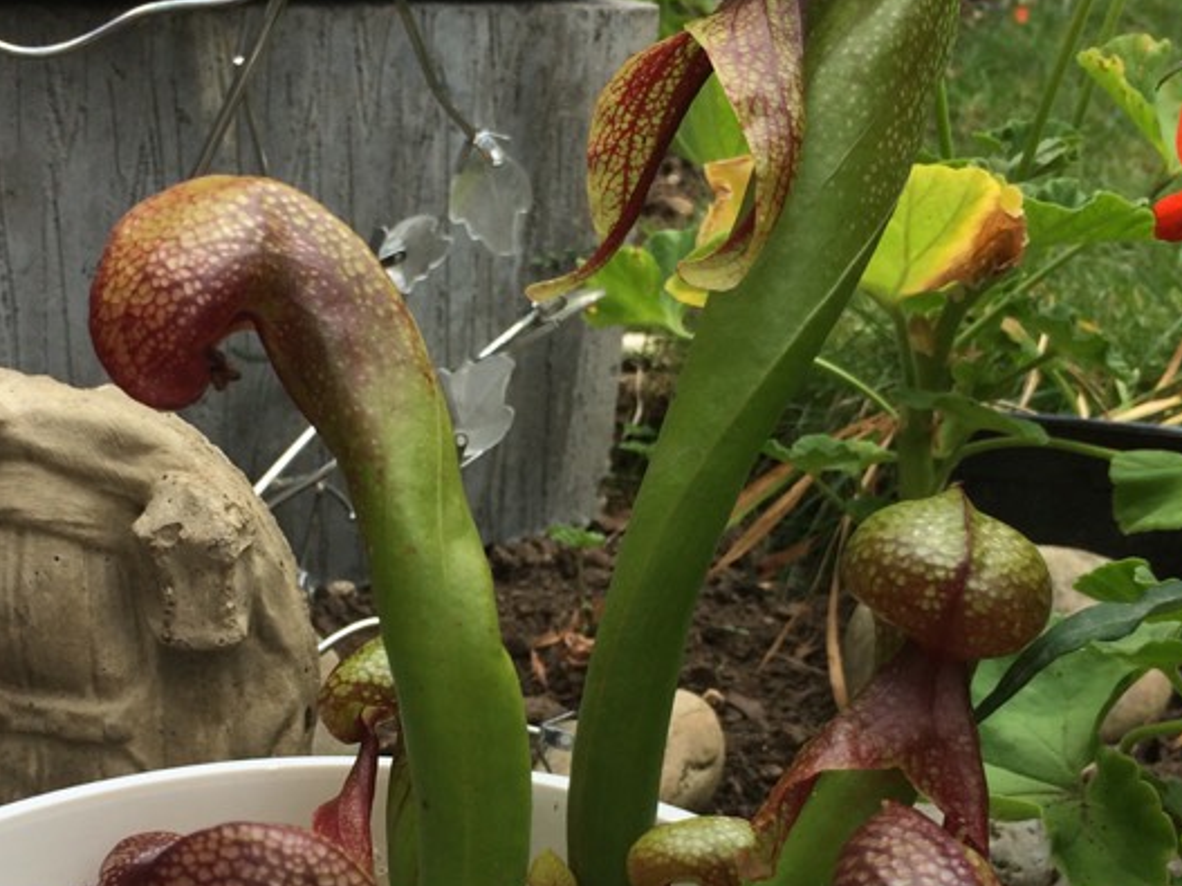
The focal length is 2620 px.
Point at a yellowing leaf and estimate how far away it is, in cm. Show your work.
Pixel: (947, 234)
Edges: (864, 288), (1019, 189)
Apparent size = √((1019 − 864)² + (288 − 189)²) = 184 px
Real size ≈ 6.2 cm
Depth = focal length × real size / apparent size = 2620 × 6.2 / 184 = 88.3 cm
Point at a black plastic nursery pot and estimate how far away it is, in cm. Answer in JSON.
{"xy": [1088, 494], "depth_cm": 113.2}
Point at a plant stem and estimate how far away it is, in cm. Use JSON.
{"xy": [774, 299], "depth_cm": 60.5}
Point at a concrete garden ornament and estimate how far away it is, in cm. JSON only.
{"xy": [30, 593], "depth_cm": 85.1}
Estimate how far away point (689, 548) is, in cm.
61.9
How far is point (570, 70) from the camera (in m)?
1.175
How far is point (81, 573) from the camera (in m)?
0.852
